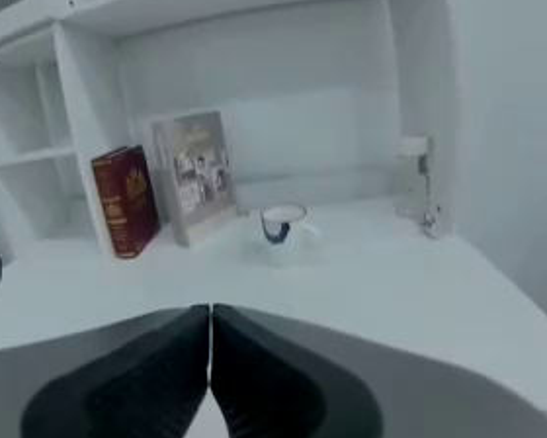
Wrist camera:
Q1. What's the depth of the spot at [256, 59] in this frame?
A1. It's 647 mm away.

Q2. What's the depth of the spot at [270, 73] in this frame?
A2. It's 662 mm away.

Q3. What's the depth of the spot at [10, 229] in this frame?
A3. It's 560 mm away.

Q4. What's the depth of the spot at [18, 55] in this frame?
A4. It's 450 mm away.

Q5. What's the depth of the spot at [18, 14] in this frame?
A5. It's 345 mm away.

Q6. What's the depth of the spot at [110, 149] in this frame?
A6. It's 594 mm away.

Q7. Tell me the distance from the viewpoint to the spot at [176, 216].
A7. Estimated at 609 mm.

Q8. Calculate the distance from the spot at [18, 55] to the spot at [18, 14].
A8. The distance is about 145 mm.

